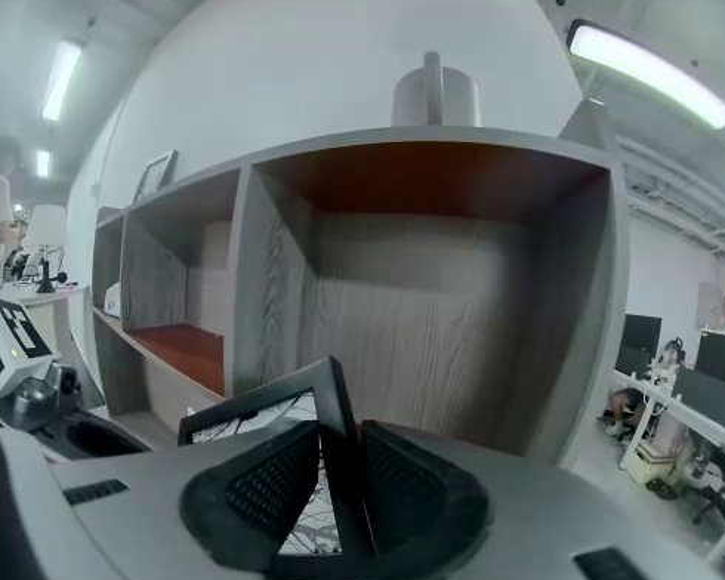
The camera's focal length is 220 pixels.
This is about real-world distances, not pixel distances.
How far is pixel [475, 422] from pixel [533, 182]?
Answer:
Approximately 0.242 m.
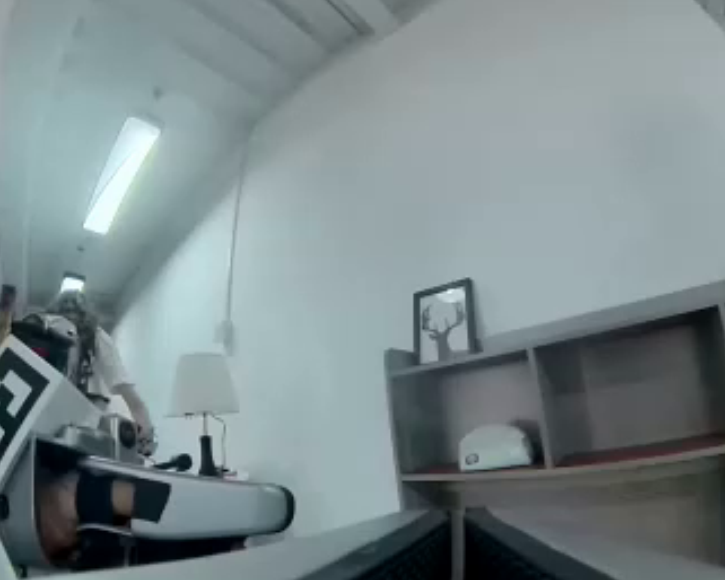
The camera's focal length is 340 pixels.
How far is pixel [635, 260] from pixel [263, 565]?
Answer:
Approximately 0.726 m.
